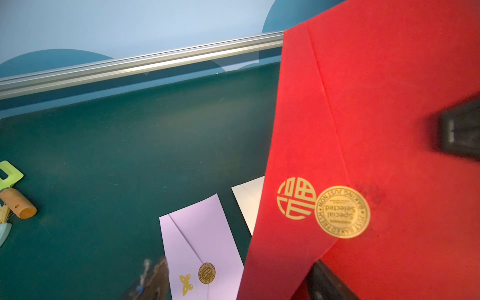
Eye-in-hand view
> Sliding the purple envelope toward the gold printed sign? Push it right or left, as the camera sees it?
right
> In the unaltered camera image, is the purple envelope to the left or right of the gripper?
left
> Should the photographer's focus distance for the purple envelope be set farther or nearer compared with that for the gold printed sign?
farther
> With depth measured from the camera, does `depth(the purple envelope) > depth(the gold printed sign)` hold?
yes
